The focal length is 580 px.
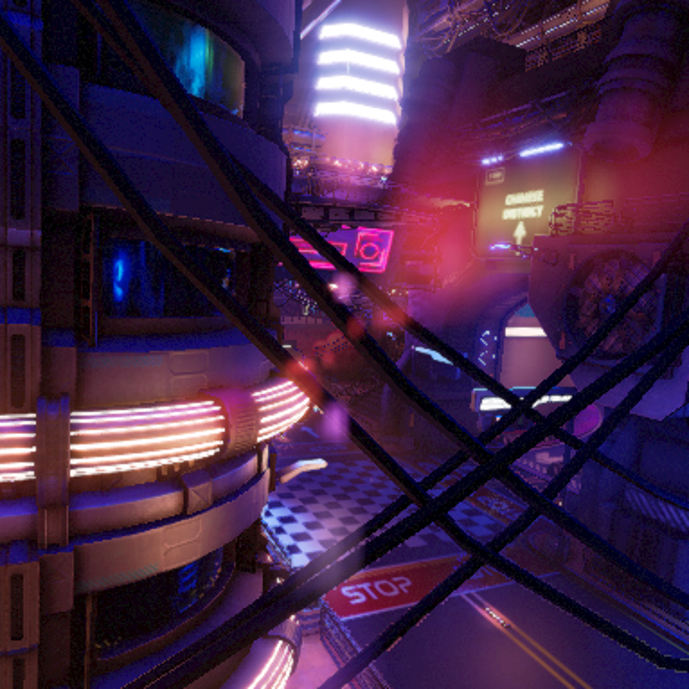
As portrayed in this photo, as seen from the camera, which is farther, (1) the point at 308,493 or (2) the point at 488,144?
(2) the point at 488,144

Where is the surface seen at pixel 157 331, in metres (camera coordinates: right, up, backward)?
(-2.53, 0.17, -7.75)

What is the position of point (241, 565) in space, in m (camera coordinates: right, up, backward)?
(-1.98, -4.28, -11.09)

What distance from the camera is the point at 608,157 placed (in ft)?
81.2

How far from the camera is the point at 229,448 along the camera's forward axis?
24.3 ft

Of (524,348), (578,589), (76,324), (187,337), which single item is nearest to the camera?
(76,324)

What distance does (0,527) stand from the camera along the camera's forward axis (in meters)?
6.81

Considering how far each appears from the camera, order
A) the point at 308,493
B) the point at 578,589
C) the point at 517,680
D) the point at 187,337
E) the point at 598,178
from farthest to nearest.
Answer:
the point at 308,493 > the point at 598,178 > the point at 578,589 > the point at 517,680 > the point at 187,337

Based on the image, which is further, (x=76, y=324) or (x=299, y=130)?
(x=299, y=130)

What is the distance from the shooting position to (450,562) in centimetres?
2368

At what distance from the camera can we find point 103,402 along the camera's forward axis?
6.88 metres

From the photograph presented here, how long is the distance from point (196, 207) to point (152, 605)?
19.1ft

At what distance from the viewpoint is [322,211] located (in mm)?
13846

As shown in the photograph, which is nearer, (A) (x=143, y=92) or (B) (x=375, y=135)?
(A) (x=143, y=92)

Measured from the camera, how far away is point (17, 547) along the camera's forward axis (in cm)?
672

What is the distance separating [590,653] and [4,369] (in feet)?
63.3

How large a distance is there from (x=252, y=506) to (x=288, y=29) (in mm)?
7569

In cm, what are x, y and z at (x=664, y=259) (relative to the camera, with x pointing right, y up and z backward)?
(111, 29, -201)

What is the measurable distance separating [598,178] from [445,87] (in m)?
14.2

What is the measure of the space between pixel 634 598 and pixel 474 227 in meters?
21.0

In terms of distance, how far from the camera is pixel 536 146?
30.4 m

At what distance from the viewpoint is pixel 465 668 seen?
17.2 meters

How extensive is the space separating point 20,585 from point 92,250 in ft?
12.8
